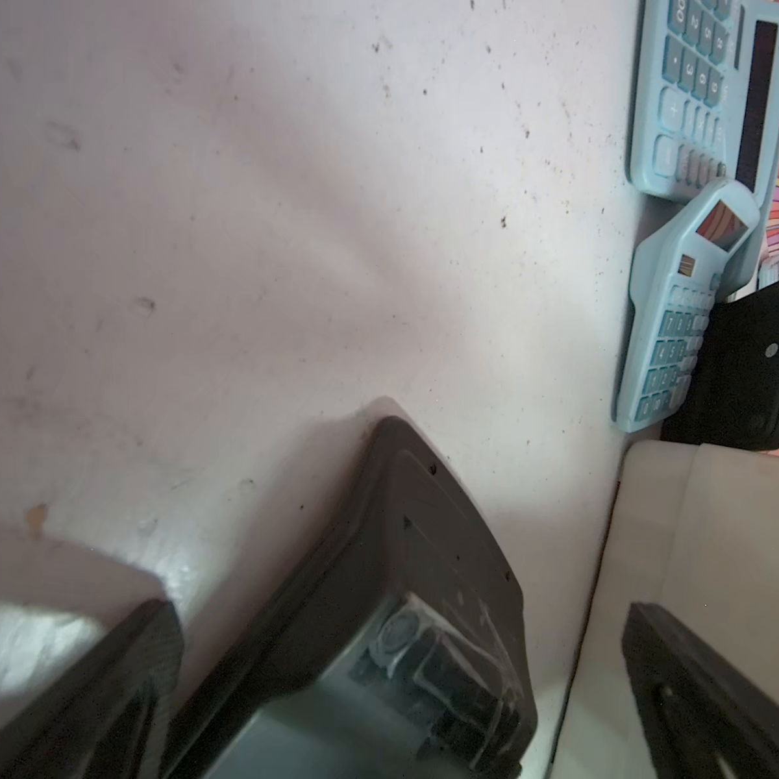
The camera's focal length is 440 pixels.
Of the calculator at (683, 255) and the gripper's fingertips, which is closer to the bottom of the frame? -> the gripper's fingertips
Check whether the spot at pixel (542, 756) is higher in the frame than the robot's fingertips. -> no
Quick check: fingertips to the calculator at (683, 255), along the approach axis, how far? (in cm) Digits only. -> 19.0
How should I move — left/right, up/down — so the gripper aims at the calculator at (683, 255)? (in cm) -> right 15.1, up 3.7
